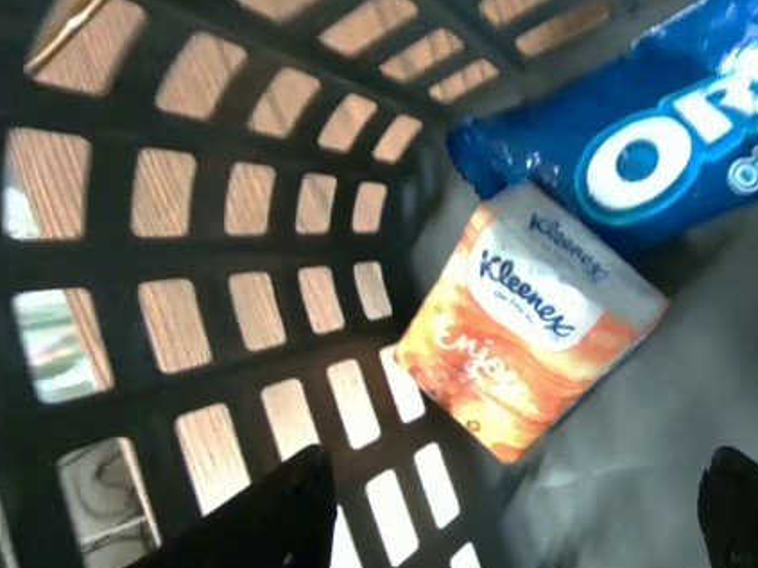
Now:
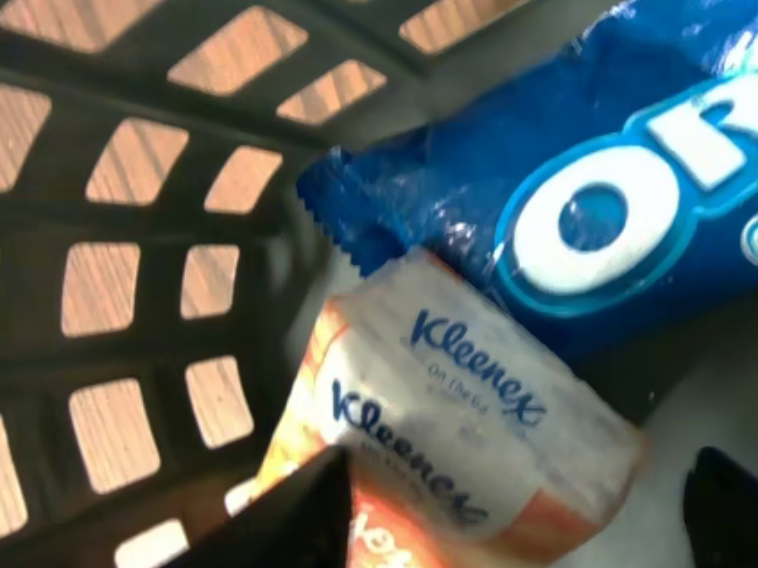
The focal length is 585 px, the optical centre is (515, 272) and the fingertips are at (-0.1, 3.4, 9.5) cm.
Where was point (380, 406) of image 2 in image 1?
[513, 264]
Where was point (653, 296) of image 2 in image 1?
[673, 210]
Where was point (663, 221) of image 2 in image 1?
[681, 163]
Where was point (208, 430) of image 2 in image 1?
[368, 309]
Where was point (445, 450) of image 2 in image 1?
[551, 289]
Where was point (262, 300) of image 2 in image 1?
[396, 224]
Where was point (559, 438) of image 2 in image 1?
[616, 288]
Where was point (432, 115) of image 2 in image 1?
[525, 98]
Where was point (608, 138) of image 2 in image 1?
[648, 112]
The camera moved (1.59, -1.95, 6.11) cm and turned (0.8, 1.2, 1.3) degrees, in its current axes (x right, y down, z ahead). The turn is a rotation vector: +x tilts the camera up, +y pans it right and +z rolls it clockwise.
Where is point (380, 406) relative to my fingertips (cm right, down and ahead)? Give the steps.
Same point in image 1: (513, 264)
Lens distortion: small
Corrected for the turn = (513, 264) rotated by (-0.8, -1.2, -1.3) degrees = (501, 272)
Parallax in y = 272 − 406 = -134 px
Pixels from centre = 272 − 272 = 0 px
Depth = (focal length × move down − pixels from centre × move ahead) / parallax = (585 × (-1.95) − 0 × 6.11) / (-134) = (-1140.75 − 0) / (-134) = -1140.75 / (-134) = 8.5 cm
Right of the camera = (x − centre x) × depth / focal length = (380 − 515) × 8.5 / 585 = -2.0 cm
Down from the camera = (y − centre y) × depth / focal length = (406 − 272) × 8.5 / 585 = 1.9 cm
From the fingertips = (right, down, depth) − fingertips = (-2.0, 1.9, 8.5) − (-0.1, 3.4, 9.5) = (-1.9, -1.5, -1.0) cm
Between the fingers? maybe
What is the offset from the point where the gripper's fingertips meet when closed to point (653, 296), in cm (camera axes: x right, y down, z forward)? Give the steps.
Same point in image 1: (673, 210)
Lens distortion: small
Corrected for the turn = (673, 210) rotated by (-0.8, -1.2, -1.3) degrees = (658, 215)
Parallax in y = 215 − 296 = -81 px
Pixels from centre = 215 − 272 = -57 px
Depth = (focal length × move down − pixels from centre × move ahead) / parallax = (585 × (-1.95) − (-57) × 6.11) / (-81) = (-1140.75 − (-348.27)) / (-81) = -792.48 / (-81) = 9.8 cm
Right of the camera = (x − centre x) × depth / focal length = (653 − 515) × 9.8 / 585 = 2.3 cm
Down from the camera = (y − centre y) × depth / focal length = (296 − 272) × 9.8 / 585 = 0.4 cm
From the fingertips = (right, down, depth) − fingertips = (2.3, 0.4, 9.8) − (-0.1, 3.4, 9.5) = (2.4, -3.0, 0.3) cm
Between the fingers? no
